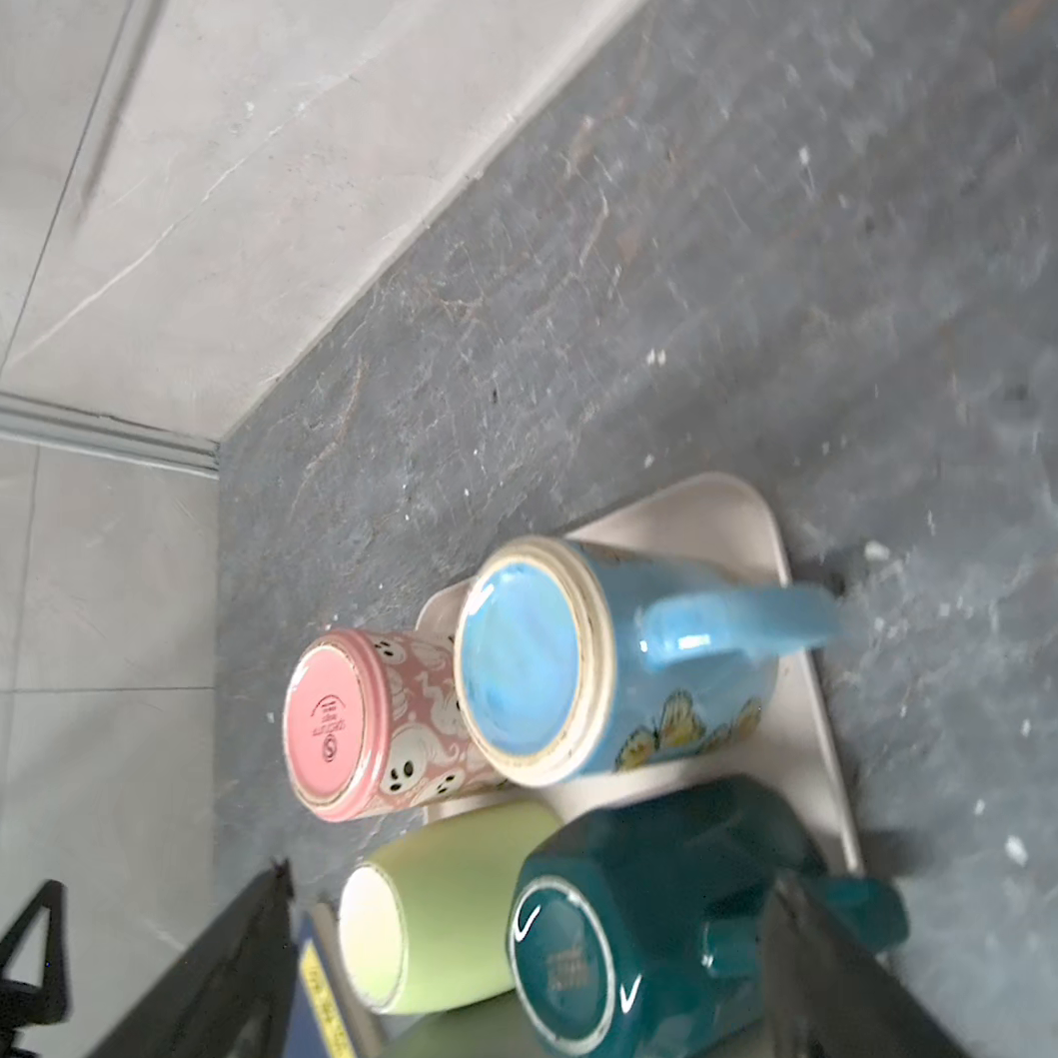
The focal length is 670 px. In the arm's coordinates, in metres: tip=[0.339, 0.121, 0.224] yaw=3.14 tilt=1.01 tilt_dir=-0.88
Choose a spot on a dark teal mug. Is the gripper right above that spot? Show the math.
Dark teal mug: pixel (650, 935)
Spot straight below the gripper: (961, 784)
Offset right in the image ≈ -0.062 m
Offset up in the image ≈ -0.038 m
Image right, in the arm's axes = (cos(yaw), sin(yaw)) = (cos(3.14), sin(3.14)) = (-1.000, 0.002)
Image up, in the arm's axes = (-sin(yaw), cos(yaw)) = (-0.002, -1.000)
Move = offset right × image right + offset up × image up = -0.062 × (-1.000, 0.002) + (-0.038) × (-0.002, -1.000) = (0.062, 0.038) m
Goal = tip + move = (0.339, 0.121) + (0.062, 0.038) = (0.401, 0.159) m
Length of the move = √(0.062² + 0.038²) = 0.073 m
Lined up (within 0.02 m)? 0.073 ≥ 0.02, so no
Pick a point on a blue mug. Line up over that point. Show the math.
Blue mug: pixel (600, 668)
Spot straight below the gripper: (961, 784)
Offset right in the image ≈ -0.072 m
Offset up in the image ≈ 0.035 m
Image right, in the arm's axes = (cos(yaw), sin(yaw)) = (cos(3.14), sin(3.14)) = (-1.000, 0.002)
Image up, in the arm's axes = (-sin(yaw), cos(yaw)) = (-0.002, -1.000)
Move = offset right × image right + offset up × image up = -0.072 × (-1.000, 0.002) + 0.035 × (-0.002, -1.000) = (0.072, -0.035) m
Goal = tip + move = (0.339, 0.121) + (0.072, -0.035) = (0.411, 0.086) m
Length of the move = √(0.072² + (-0.035)²) = 0.080 m
Lined up before the move (within 0.02 m)? 0.080 ≥ 0.02, so no
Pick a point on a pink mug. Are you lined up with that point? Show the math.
Pink mug: pixel (361, 731)
Spot straight below the gripper: (961, 784)
Offset right in the image ≈ -0.212 m
Offset up in the image ≈ 0.013 m
Image right, in the arm's axes = (cos(yaw), sin(yaw)) = (cos(3.14), sin(3.14)) = (-1.000, 0.002)
Image up, in the arm's axes = (-sin(yaw), cos(yaw)) = (-0.002, -1.000)
Move = offset right × image right + offset up × image up = -0.212 × (-1.000, 0.002) + 0.013 × (-0.002, -1.000) = (0.212, -0.013) m
Goal = tip + move = (0.339, 0.121) + (0.212, -0.013) = (0.551, 0.108) m
Length of the move = √(0.212² + (-0.013)²) = 0.212 m
Lined up (within 0.02 m)? 0.212 ≥ 0.02, so no
